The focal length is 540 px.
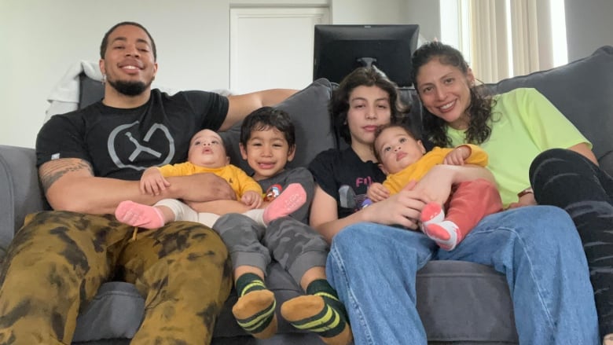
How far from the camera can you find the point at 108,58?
1.96m

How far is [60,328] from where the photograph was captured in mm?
1026

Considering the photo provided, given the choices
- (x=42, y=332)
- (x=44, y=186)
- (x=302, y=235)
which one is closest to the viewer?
(x=42, y=332)

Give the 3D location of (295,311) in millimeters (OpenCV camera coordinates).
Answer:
(-20, 261, 1009)

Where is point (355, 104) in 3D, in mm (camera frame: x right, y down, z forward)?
(165, -227, 1806)

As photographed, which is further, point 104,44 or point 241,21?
point 241,21

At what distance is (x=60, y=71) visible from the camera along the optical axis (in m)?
4.54

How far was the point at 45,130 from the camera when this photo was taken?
5.69 ft

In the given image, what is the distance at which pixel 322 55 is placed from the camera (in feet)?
8.29

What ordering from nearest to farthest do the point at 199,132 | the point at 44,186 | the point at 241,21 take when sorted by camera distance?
1. the point at 44,186
2. the point at 199,132
3. the point at 241,21

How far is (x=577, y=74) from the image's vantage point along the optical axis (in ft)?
6.11

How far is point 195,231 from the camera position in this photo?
1276 millimetres

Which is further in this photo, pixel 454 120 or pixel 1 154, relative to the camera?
pixel 454 120

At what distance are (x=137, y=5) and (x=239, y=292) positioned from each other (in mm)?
4188

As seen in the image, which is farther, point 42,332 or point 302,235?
point 302,235

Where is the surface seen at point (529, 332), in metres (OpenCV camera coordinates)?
(0.44, 0.32, 1.06)

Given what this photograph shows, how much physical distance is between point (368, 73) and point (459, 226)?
0.81 metres

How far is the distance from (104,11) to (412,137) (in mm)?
3894

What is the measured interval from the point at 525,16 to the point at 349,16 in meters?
2.10

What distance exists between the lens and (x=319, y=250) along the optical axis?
4.13ft

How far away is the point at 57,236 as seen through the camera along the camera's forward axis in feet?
3.85

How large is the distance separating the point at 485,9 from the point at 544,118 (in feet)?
6.70

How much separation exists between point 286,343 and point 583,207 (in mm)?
697
